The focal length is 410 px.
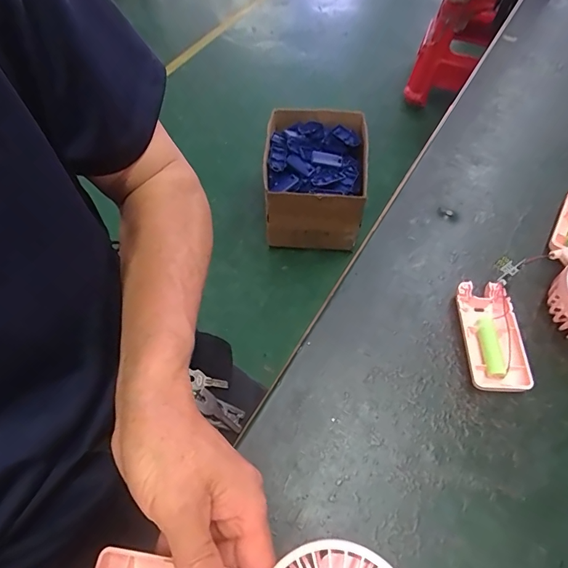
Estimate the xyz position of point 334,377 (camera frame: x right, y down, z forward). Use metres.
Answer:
(0.041, 0.076, 0.329)

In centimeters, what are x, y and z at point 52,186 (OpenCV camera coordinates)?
(-14.5, -6.1, 25.5)

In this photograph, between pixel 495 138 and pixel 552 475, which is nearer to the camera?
pixel 552 475

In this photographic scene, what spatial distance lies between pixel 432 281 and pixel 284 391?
0.566ft

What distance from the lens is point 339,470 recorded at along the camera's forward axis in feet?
0.96

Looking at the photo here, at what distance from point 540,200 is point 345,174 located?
0.76 metres

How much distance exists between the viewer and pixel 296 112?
1.24 meters

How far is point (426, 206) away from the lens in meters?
0.42

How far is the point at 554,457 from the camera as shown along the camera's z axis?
303mm

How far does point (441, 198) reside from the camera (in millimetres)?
428

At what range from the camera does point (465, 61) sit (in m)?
1.41

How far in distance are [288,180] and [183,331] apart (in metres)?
0.92

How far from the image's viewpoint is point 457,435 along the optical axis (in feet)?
1.01

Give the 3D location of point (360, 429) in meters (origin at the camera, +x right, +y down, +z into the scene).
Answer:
(0.058, 0.110, 0.308)

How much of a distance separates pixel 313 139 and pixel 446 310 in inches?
37.31

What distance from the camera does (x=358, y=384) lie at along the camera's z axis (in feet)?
1.07

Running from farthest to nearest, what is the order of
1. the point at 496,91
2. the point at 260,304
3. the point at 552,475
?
the point at 260,304
the point at 496,91
the point at 552,475

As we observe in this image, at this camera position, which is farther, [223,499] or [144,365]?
[144,365]

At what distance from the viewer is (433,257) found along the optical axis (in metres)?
0.39

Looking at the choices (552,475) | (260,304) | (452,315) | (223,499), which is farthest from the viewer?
(260,304)

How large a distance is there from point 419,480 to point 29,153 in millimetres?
331

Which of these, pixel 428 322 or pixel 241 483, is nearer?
pixel 241 483

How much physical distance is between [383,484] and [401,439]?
0.04m
